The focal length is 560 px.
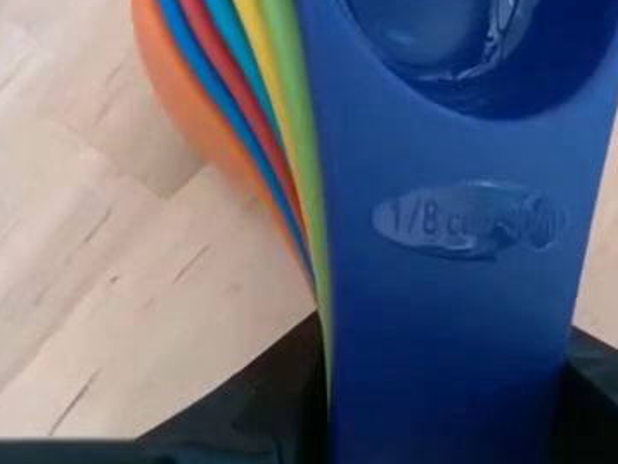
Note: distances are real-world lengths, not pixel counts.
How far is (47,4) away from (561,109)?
0.137 meters

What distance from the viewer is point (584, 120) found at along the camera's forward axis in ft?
0.201

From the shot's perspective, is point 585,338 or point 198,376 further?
point 198,376

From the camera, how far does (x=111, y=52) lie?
5.80 inches

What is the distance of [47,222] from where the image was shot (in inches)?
5.54

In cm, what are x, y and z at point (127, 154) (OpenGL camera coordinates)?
(-4.4, 1.9, -14.3)

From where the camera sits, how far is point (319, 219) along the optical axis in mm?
64

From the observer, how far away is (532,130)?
0.198 ft

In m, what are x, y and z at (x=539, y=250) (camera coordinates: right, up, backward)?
(0.028, -0.002, -0.065)

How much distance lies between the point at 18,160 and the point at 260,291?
0.218 ft

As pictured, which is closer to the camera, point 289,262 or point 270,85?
point 270,85

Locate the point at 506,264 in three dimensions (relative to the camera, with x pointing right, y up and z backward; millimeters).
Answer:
(24, -4, -65)

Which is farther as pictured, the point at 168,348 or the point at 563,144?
the point at 168,348

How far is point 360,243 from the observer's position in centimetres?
6.2

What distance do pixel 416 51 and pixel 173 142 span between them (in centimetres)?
8.7

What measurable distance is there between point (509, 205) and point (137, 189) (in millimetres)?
102

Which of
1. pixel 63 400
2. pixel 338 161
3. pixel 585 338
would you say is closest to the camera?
pixel 338 161

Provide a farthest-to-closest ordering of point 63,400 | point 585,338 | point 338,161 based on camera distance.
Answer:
point 63,400, point 585,338, point 338,161

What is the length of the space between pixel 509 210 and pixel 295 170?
26mm

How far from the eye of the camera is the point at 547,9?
6.8 cm

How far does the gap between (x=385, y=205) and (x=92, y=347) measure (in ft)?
0.324

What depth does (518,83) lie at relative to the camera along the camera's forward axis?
2.54 inches

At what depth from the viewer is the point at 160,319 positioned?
0.136 meters
